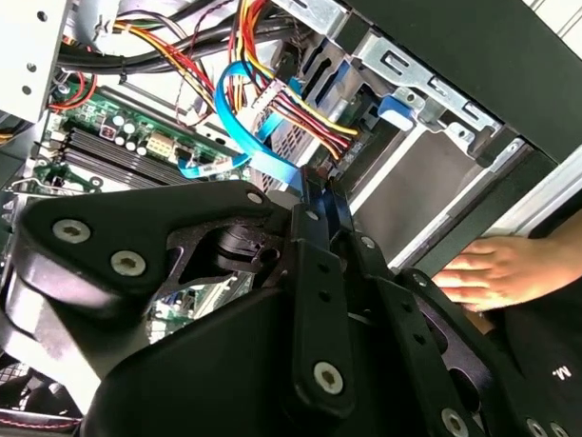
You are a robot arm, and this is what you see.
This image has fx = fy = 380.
the surface at <360, 149> depth value	18.3 cm
the surface at <277, 37> depth value	22.9 cm
the surface at <366, 243> depth value	12.8 cm
the surface at <151, 239> depth value	7.8 cm
the surface at <19, 148> depth value	32.1 cm
the surface at <490, 301> depth value	43.8 cm
camera range to the surface at <290, 110>	17.0 cm
